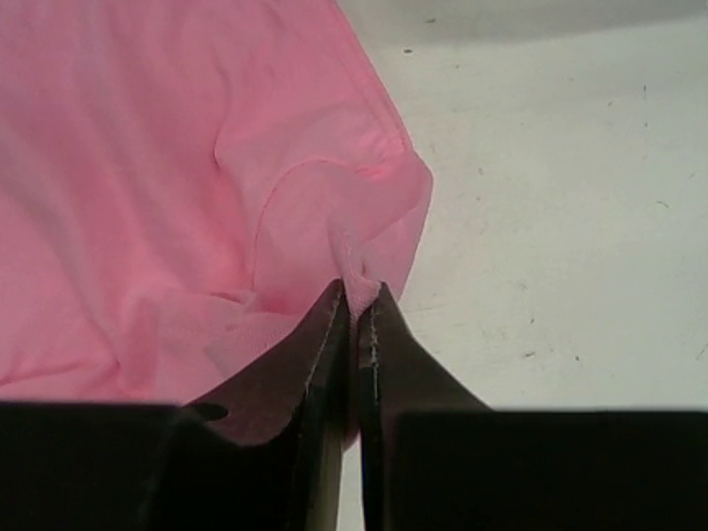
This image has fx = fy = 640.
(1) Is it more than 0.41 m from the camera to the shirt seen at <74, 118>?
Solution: No
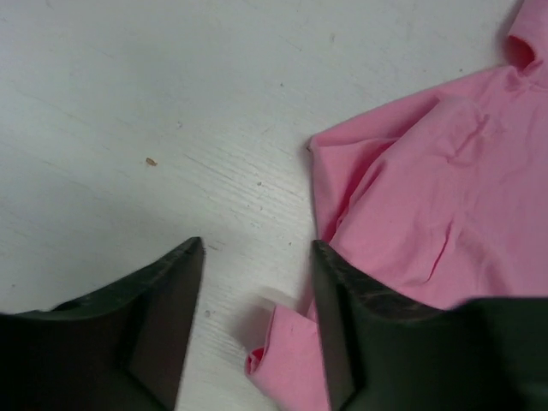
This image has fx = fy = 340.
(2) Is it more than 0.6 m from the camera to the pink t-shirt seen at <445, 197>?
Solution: No
